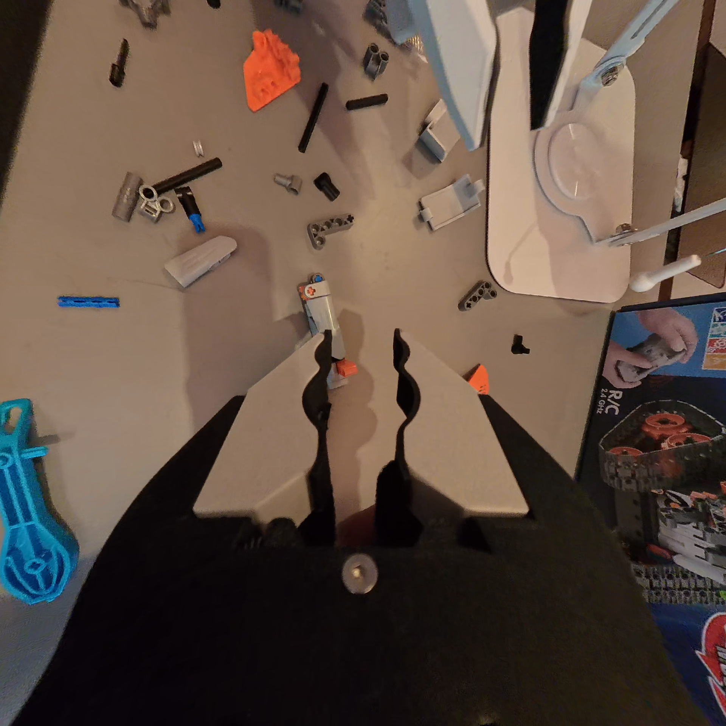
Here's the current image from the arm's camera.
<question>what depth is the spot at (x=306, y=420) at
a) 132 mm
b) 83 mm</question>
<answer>b</answer>
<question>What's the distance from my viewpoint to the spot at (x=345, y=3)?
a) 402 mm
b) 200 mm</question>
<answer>b</answer>
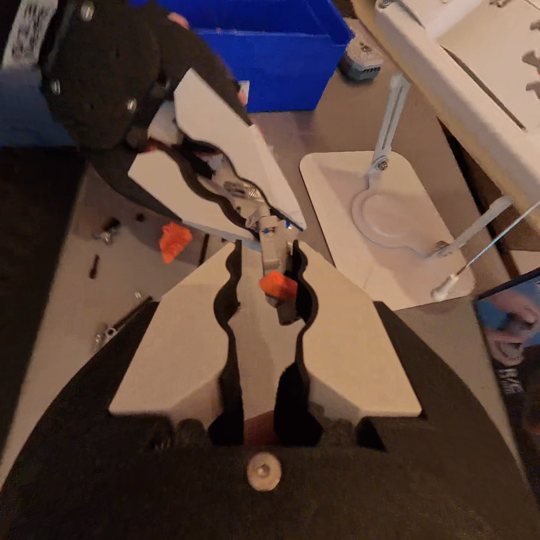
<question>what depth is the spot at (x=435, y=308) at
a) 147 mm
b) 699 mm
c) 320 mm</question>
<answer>c</answer>
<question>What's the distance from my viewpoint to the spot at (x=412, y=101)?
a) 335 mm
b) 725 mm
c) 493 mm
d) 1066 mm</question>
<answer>c</answer>
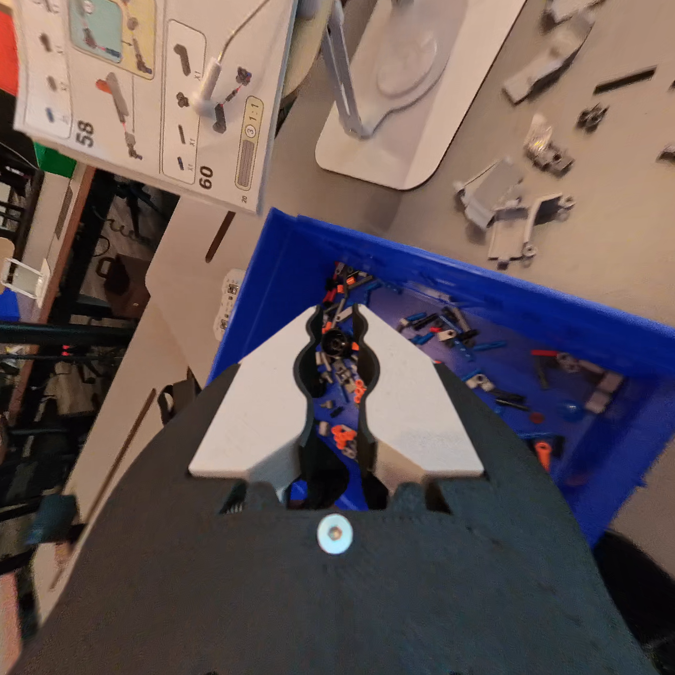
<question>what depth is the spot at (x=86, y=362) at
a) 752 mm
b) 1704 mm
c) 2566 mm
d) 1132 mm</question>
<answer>c</answer>
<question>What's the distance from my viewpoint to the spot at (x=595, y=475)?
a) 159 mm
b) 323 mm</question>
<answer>a</answer>
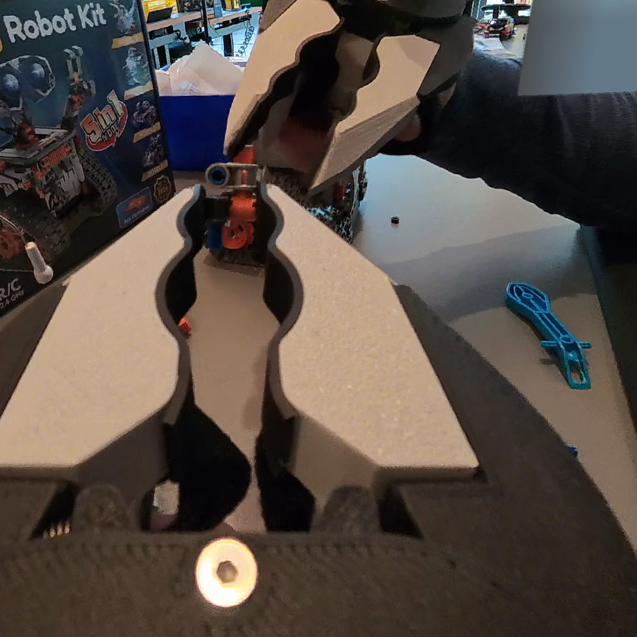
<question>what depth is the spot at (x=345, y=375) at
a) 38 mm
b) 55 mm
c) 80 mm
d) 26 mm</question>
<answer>c</answer>
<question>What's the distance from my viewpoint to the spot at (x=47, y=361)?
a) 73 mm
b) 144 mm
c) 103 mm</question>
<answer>a</answer>
